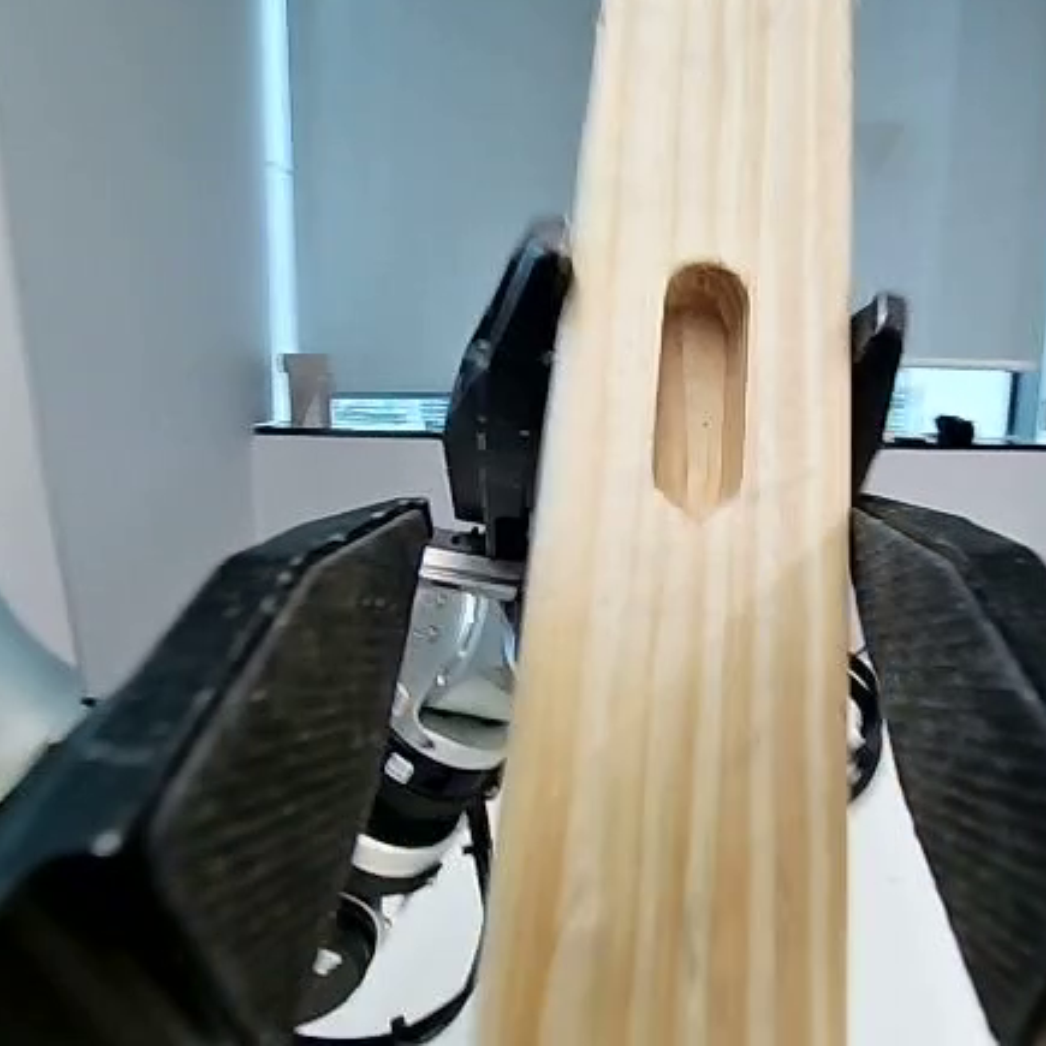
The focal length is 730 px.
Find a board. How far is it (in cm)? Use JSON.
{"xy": [672, 811], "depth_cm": 8.1}
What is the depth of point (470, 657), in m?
0.264
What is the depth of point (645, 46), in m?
0.110
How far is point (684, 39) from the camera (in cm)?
11.1
